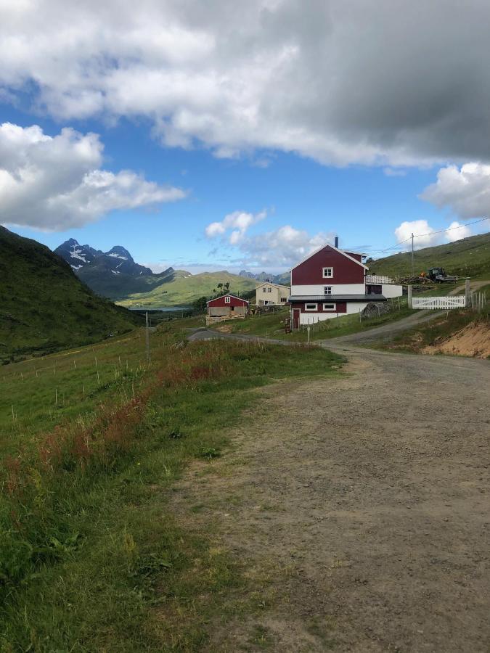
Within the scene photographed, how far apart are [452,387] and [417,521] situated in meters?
10.1

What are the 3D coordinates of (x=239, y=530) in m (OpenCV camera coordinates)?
(-0.08, 2.69, 5.54)

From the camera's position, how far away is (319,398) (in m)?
13.3

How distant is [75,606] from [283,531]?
100 inches

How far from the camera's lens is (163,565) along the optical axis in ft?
15.6

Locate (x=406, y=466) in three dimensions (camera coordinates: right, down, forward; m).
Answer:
(2.95, 2.54, 7.64)

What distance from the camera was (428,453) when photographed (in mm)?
8219

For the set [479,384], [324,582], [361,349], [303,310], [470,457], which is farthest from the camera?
[303,310]

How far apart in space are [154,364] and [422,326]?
2333 centimetres

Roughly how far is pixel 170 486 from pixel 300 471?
7.57 feet

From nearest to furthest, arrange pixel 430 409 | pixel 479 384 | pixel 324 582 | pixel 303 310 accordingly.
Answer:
pixel 324 582 < pixel 430 409 < pixel 479 384 < pixel 303 310

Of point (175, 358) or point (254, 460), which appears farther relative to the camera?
point (175, 358)

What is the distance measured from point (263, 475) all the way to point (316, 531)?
2.03 metres

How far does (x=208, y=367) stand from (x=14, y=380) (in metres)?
29.6

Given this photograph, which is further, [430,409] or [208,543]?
[430,409]

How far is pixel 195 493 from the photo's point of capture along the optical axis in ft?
22.2

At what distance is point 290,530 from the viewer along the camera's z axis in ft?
18.1

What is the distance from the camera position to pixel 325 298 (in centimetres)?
5812

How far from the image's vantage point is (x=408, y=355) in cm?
2673

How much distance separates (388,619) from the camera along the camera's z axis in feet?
12.8

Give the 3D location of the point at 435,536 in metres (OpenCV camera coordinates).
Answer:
(2.37, 2.62, 5.24)

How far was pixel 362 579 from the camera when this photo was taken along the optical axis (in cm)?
445

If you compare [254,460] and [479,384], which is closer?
[254,460]
